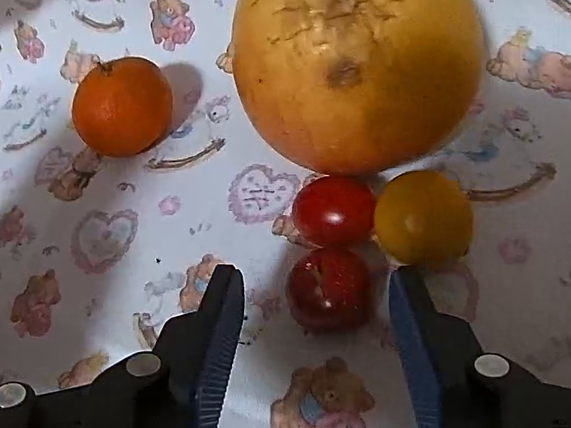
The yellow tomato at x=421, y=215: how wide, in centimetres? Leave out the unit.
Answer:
2.9
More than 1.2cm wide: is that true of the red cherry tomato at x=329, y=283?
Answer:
yes
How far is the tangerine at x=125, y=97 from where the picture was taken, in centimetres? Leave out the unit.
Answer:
18.8
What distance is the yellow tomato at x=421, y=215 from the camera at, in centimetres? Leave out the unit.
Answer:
12.6
